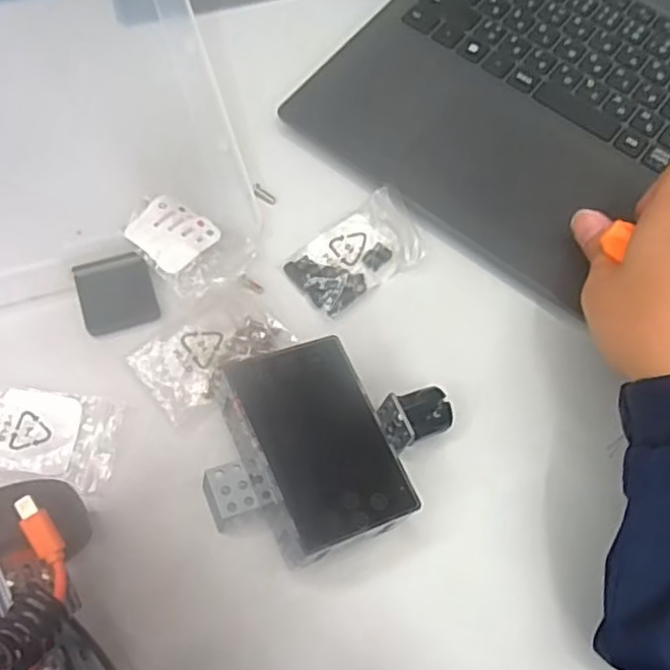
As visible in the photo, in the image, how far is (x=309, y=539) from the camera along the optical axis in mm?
249

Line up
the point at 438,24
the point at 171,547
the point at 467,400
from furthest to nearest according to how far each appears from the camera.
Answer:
the point at 438,24 > the point at 467,400 > the point at 171,547

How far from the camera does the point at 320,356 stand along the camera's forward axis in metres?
0.291

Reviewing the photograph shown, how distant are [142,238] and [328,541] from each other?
0.184m

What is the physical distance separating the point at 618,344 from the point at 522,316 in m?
0.080

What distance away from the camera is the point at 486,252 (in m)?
0.364

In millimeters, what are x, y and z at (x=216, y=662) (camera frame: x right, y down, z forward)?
(-53, 146, 269)

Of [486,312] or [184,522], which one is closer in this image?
[184,522]

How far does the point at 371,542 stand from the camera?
293 millimetres

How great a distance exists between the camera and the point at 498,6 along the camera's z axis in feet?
1.398

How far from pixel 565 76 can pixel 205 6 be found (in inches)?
8.63

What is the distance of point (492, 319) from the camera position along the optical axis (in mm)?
348

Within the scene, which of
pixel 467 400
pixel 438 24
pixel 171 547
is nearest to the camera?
pixel 171 547

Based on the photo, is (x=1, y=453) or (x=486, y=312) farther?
(x=486, y=312)

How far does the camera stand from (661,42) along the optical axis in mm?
416

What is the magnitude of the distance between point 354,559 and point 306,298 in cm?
13.9

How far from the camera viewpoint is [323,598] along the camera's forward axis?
0.929ft

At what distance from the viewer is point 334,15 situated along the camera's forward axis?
43.1 centimetres

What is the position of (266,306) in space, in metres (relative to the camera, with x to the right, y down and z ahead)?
(-0.037, -0.013, 0.346)

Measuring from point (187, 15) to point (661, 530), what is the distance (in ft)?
1.239

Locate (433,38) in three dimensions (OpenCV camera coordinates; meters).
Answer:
(0.058, -0.173, 0.417)

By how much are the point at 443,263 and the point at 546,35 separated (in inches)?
6.43
